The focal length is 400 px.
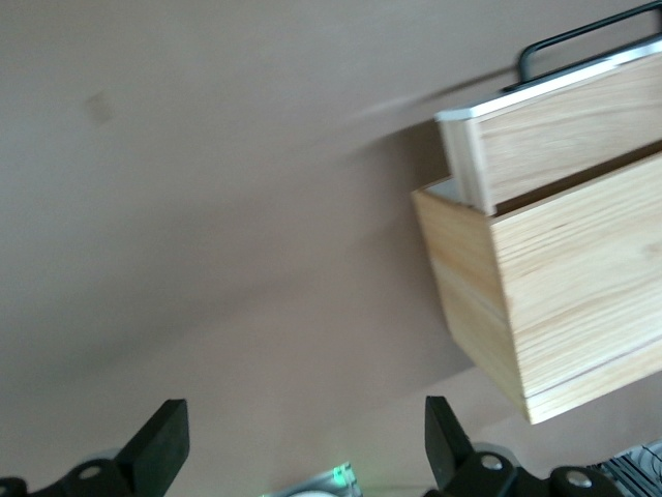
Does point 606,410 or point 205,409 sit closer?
point 205,409

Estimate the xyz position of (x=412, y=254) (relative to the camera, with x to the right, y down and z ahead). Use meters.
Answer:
(0.114, 0.002, 0.586)

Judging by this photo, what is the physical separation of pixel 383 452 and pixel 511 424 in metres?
0.245

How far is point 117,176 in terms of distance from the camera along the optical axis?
0.481 m

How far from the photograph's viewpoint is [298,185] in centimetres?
52.4

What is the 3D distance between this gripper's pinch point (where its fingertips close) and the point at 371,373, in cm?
49.7

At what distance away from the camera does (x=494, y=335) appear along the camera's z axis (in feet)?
1.490

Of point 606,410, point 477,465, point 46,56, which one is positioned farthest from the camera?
point 606,410

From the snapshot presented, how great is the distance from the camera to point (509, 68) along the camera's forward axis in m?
0.528

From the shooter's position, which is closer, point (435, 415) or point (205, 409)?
point (435, 415)

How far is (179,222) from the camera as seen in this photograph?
51.1 cm

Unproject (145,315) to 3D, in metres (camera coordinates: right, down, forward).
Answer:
(-0.256, 0.084, 0.542)

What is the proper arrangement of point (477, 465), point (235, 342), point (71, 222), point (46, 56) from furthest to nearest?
point (235, 342), point (71, 222), point (46, 56), point (477, 465)

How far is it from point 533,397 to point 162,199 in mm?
491

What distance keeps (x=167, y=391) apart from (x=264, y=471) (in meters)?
0.220

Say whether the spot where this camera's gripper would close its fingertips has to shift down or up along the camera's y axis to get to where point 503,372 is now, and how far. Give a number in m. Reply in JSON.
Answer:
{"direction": "down", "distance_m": 0.078}

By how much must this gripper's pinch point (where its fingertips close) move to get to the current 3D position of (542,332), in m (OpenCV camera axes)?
(0.227, 0.021, 0.250)

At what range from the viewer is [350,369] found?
0.628m

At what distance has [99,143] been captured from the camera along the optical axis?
1.529 feet

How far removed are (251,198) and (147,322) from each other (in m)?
0.224

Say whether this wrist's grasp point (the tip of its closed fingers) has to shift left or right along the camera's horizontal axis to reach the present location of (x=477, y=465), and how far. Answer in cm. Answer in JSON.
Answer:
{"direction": "right", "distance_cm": 4.7}

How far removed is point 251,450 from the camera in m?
0.644

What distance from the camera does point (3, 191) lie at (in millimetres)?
462

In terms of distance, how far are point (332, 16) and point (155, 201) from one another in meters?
0.309

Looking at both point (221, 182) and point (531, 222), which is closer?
point (531, 222)

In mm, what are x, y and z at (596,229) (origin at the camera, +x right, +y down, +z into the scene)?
(254, -23, 385)

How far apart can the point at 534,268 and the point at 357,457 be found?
1.563 ft
